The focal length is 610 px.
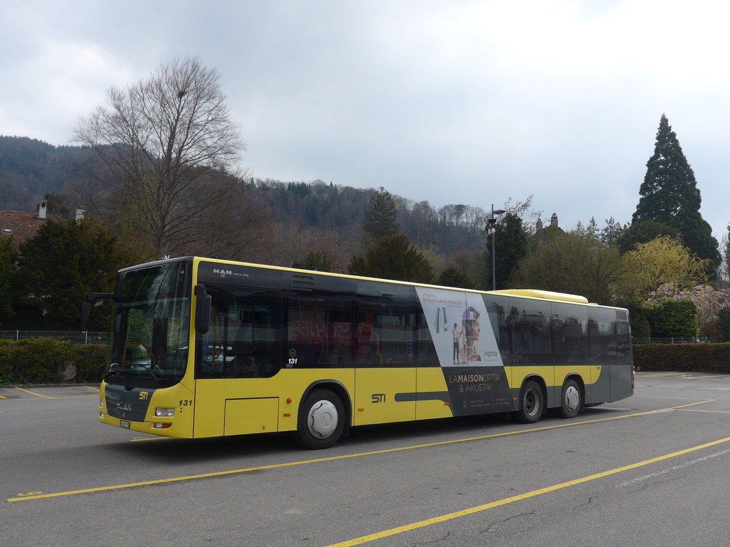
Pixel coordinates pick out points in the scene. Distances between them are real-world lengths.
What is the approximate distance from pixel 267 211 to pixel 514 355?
34.2 meters

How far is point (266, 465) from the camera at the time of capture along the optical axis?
8.45m

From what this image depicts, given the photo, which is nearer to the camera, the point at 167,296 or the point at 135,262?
the point at 167,296

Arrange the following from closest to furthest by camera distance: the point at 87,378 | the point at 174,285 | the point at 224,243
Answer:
1. the point at 174,285
2. the point at 87,378
3. the point at 224,243

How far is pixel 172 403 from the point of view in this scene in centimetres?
806

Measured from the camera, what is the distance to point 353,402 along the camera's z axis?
10094 millimetres

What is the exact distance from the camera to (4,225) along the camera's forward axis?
148 feet

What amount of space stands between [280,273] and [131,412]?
2.88 metres

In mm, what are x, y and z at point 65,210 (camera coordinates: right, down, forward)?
(-29611, -6223, 60719)

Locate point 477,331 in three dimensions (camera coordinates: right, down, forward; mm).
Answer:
(2310, 1189, 12578)

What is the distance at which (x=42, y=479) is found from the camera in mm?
7258

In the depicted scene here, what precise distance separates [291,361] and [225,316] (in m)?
1.29

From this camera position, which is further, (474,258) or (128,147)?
(474,258)

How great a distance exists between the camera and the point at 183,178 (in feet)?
117

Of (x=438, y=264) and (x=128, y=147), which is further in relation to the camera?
(x=438, y=264)

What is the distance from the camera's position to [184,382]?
8.18 metres

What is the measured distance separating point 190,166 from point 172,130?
2.22 m

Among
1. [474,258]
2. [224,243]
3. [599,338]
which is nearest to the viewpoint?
[599,338]

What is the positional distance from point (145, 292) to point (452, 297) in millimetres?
5903

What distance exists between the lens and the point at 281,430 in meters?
9.17

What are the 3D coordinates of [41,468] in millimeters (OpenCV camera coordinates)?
(-4132, 2500, 7852)

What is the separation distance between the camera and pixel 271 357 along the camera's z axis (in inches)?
358

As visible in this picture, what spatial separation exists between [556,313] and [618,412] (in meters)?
3.89
